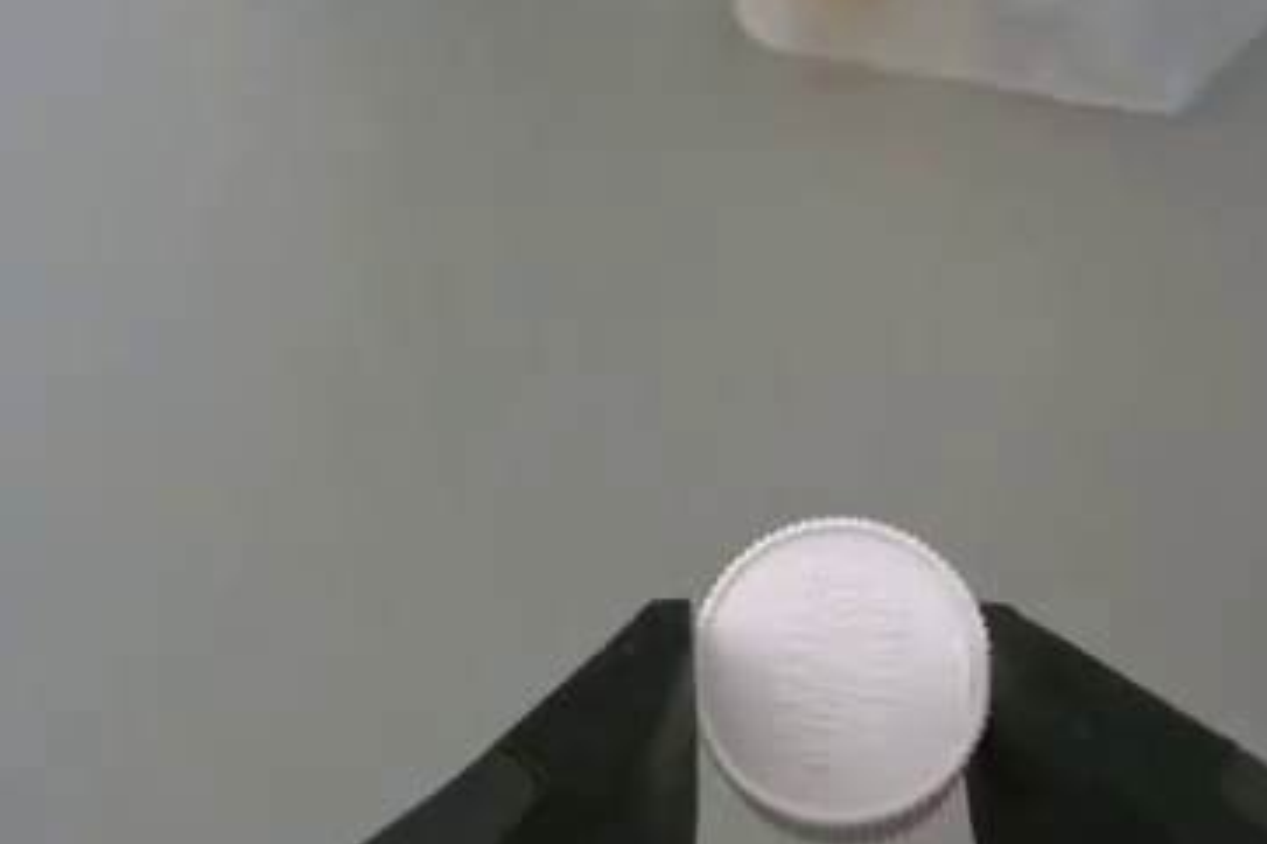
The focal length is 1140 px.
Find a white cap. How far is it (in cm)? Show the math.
Pixel: (845, 674)
Edge pixels: (841, 520), (841, 838)
Size in the image = 838 - 520 = 318 px
Real size ≈ 2.7 cm
Distance from the camera = focal length · real size / size in the image = 1140 · 2.7 / 318 = 9.7 cm
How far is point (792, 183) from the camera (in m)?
0.390
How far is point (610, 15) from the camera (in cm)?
41.2
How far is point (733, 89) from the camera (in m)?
0.403
